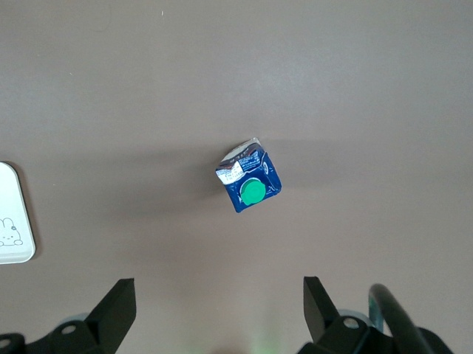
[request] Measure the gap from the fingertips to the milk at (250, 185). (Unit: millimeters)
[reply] 214mm
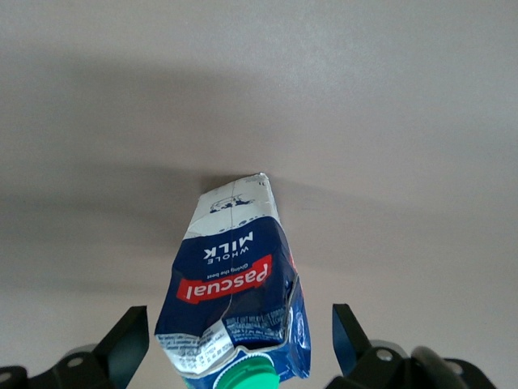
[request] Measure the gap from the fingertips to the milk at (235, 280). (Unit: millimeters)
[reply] 17mm
